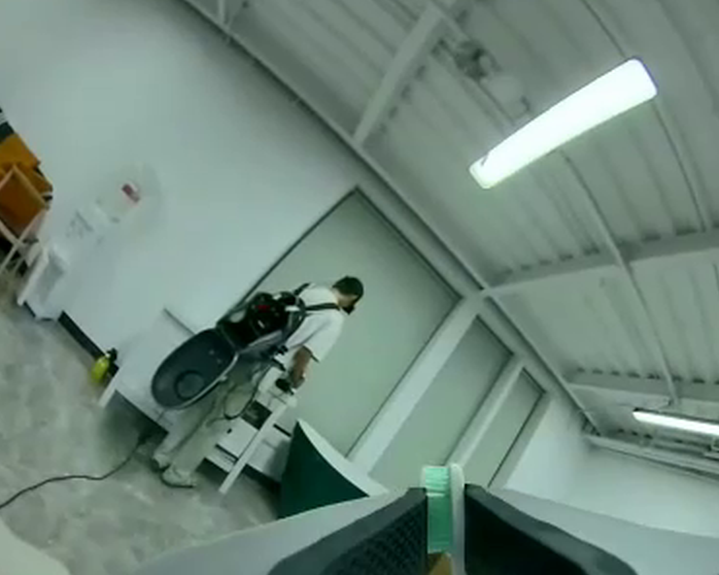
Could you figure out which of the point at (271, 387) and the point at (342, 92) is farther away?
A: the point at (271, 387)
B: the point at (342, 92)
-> B
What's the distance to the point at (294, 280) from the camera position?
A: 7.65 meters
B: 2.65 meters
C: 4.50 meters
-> B
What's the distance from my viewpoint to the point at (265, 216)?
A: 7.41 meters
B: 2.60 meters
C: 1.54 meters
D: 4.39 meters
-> B
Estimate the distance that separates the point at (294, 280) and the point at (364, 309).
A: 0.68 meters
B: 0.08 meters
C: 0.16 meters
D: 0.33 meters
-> A
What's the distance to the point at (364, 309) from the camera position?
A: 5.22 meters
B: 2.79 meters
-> B
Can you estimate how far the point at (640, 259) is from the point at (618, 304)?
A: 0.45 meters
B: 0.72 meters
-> B
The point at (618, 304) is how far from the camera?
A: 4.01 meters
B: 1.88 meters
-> B
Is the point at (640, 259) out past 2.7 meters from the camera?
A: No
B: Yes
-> A
